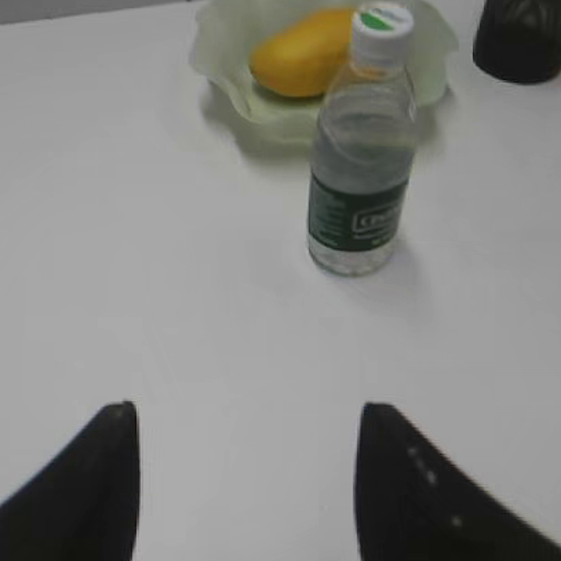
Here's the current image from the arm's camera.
the bottle at <365, 137> aperture needed:
5 cm.
